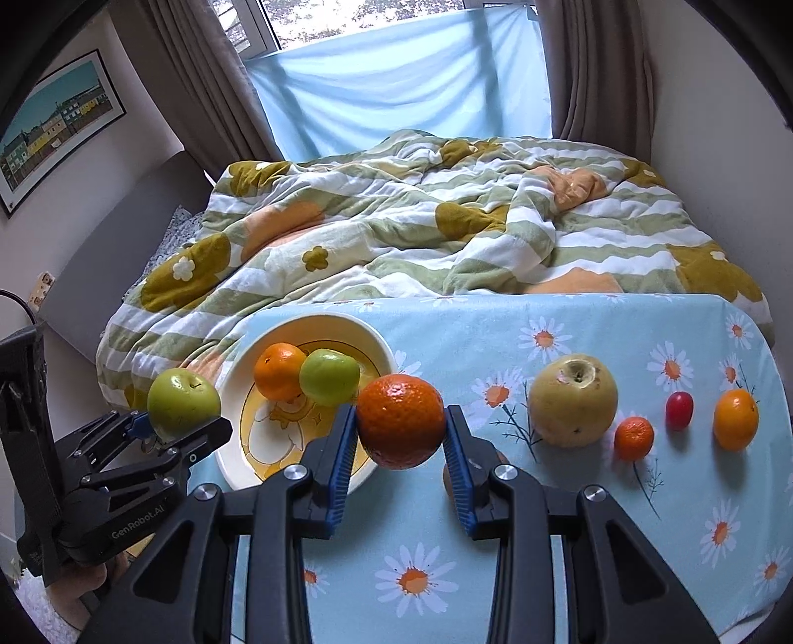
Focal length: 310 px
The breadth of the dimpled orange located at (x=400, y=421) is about 31 millimetres.
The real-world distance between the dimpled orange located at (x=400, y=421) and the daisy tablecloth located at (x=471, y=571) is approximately 170 millimetres.
